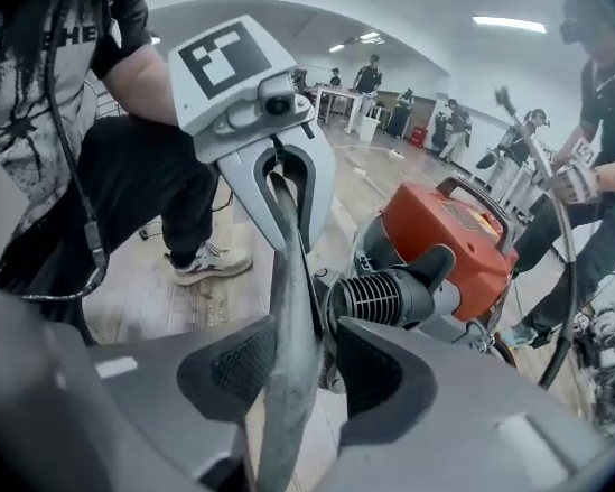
**Question:** Which one is closer to the lens, the spot at pixel (169, 274) or the spot at pixel (288, 115), in this image?
**Answer:** spot at pixel (288, 115)

**Question:** How far from the camera would you say the spot at pixel (438, 135) is (cm)? A rough figure will do. Leave out the unit.
**Answer:** 315

**Question:** Which is farther away in this picture, the spot at pixel (398, 295) or the spot at pixel (171, 233)?
**Answer:** spot at pixel (171, 233)

**Question:** From the camera's point of view, is the spot at pixel (322, 173) more than 7 cm away? Write 1 for yes and 0 for no.
**Answer:** 1

**Question:** Estimate the distance from the camera to the spot at pixel (300, 102). Report lengths in cm. A rough figure will do. Leave out the unit.
**Answer:** 12

**Question:** What is the Euclidean distance between the spot at pixel (169, 274) and the spot at pixel (438, 135) (cm)? A rough figure will do. Leave out the unit.
**Answer:** 546

